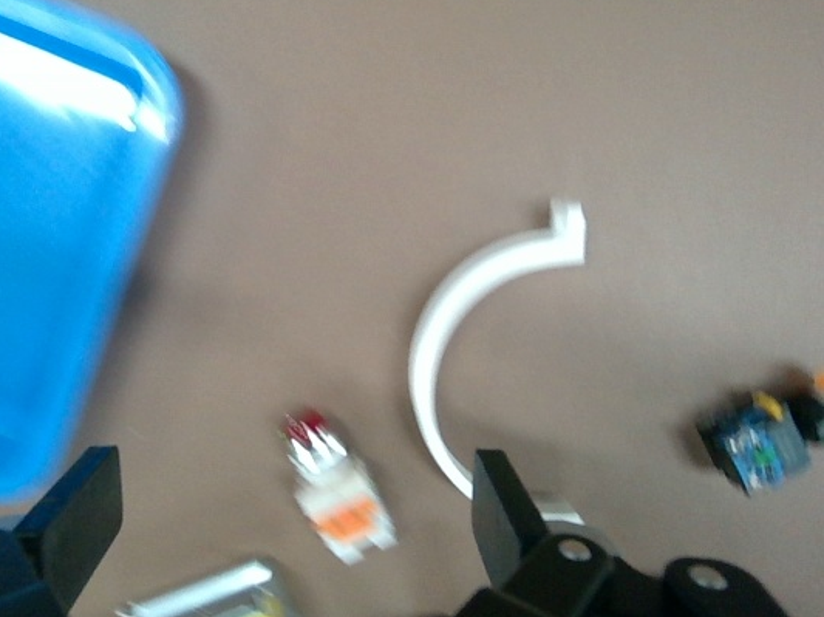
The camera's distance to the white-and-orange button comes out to 12.6 inches.
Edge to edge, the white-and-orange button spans 1.6 inches.
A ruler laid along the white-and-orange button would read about 3.2 inches.
